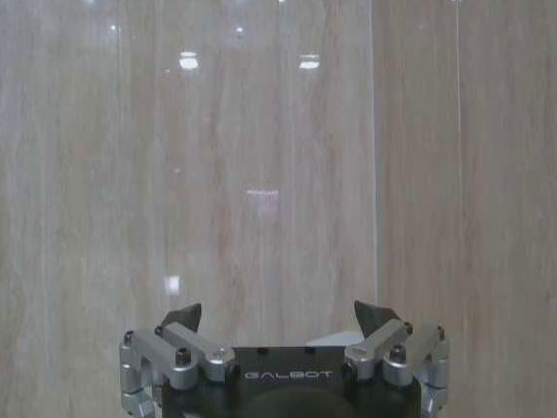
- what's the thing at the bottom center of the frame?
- a robot gripper
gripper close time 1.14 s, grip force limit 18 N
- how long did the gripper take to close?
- 1.14 s
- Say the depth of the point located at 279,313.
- about 61.7 centimetres
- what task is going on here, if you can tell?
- none clear, gripper is open and empty
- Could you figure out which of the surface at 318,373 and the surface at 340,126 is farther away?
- the surface at 340,126
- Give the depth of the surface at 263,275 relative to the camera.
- about 61.5 centimetres
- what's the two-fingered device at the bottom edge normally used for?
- gripping and picking up objects
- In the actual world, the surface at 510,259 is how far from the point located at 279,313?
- about 38.9 centimetres
